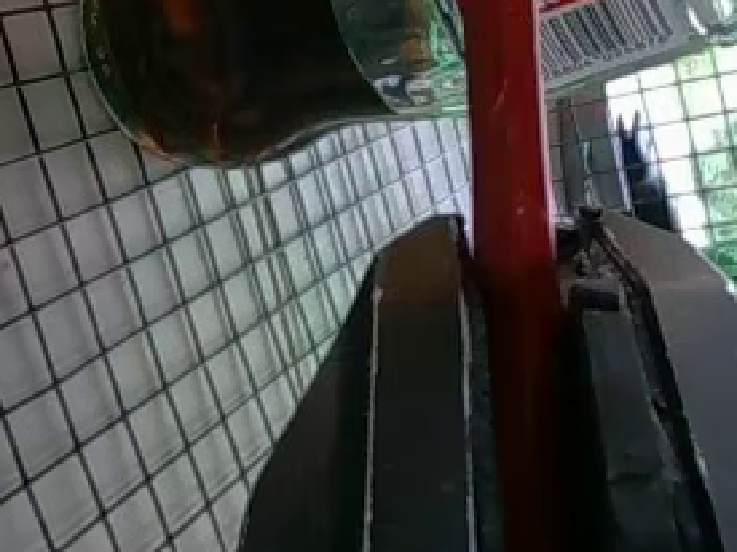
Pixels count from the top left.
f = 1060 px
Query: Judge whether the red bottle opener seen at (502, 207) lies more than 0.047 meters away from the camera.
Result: yes
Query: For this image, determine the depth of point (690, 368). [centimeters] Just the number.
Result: 7.0
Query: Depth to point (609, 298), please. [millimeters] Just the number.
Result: 80
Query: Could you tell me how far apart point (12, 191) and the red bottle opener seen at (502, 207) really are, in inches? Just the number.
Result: 4.8
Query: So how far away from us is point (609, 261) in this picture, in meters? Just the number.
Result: 0.087
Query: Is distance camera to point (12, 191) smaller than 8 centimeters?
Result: no
